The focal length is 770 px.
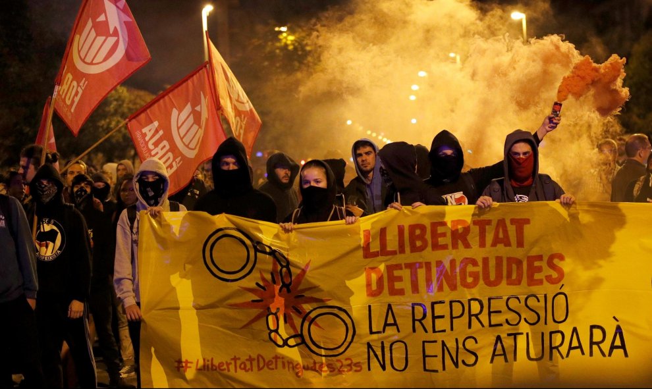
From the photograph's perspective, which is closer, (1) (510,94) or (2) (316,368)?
(2) (316,368)

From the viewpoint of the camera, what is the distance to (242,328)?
519cm

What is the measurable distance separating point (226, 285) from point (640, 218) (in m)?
2.94

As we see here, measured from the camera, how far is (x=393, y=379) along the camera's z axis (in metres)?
5.11

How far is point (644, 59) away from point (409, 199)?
18.4 meters

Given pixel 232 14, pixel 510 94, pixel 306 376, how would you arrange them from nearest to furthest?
pixel 306 376
pixel 510 94
pixel 232 14

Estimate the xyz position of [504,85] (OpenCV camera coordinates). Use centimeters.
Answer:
(233, -142, 1002)

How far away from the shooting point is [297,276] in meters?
5.32

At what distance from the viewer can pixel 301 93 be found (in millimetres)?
22484

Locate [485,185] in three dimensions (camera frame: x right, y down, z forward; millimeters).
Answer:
(1289, -69, 6230)

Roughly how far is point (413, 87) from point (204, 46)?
1384 centimetres

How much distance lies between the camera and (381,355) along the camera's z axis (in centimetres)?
516

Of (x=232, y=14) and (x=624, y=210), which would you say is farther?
(x=232, y=14)

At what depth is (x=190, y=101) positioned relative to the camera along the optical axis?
8.46 metres

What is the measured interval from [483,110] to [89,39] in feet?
17.7

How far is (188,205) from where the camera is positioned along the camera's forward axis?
8.72 m

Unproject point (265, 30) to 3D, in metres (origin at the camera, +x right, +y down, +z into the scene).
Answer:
(-2.14, -5.83, 27.31)

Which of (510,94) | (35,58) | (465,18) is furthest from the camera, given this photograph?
(35,58)

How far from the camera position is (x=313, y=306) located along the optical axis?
5.27 meters

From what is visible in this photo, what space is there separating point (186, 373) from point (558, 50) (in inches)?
238

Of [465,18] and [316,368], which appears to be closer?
[316,368]

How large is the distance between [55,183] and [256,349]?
203 cm

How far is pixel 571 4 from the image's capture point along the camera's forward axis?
2067 centimetres
